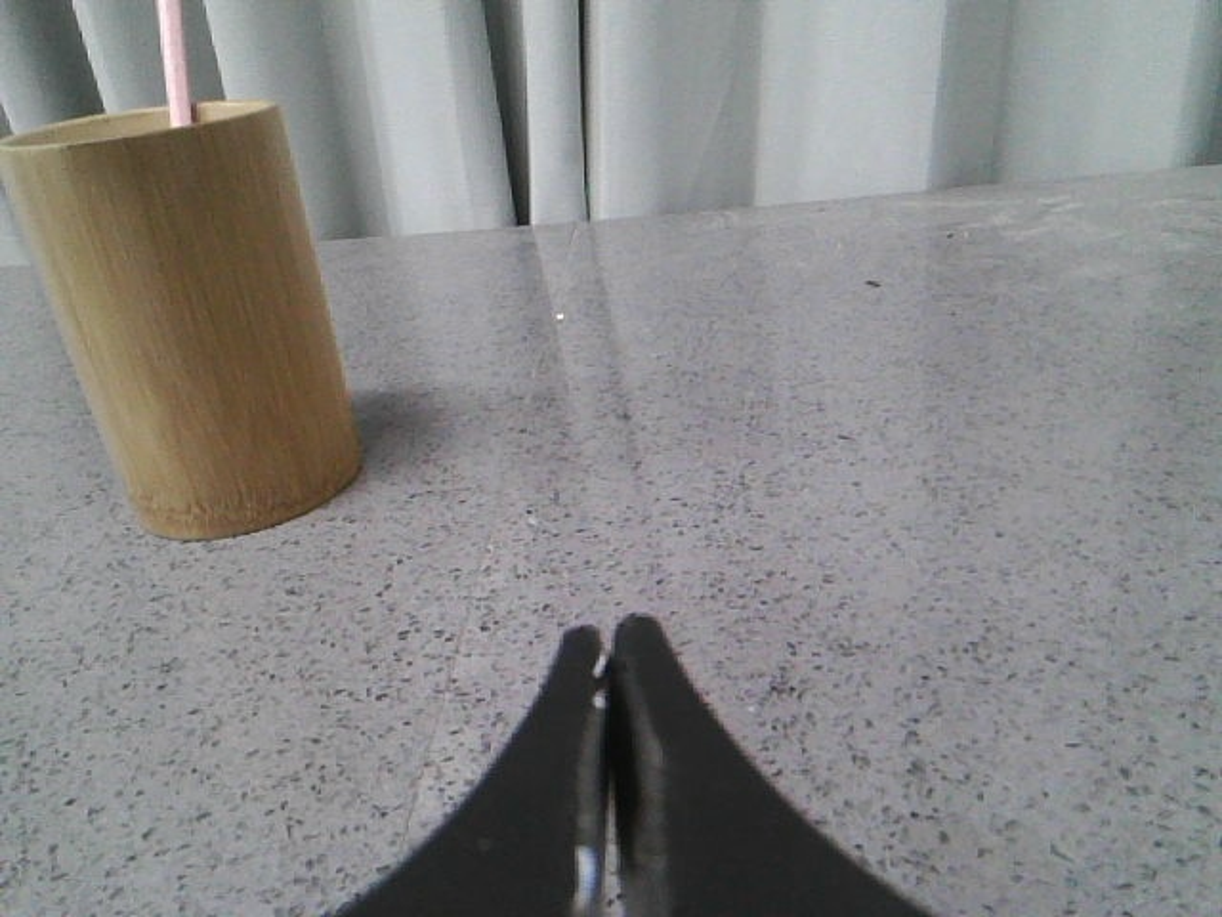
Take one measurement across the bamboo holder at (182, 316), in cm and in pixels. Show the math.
Actual size ≈ 14.6 cm
Opposite edges: (133, 114), (237, 533)
Size in the image = √((237 - 133)² + (533 - 114)²) = 432 px
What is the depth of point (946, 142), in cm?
63.8
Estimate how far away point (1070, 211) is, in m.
0.568
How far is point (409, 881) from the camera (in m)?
0.065
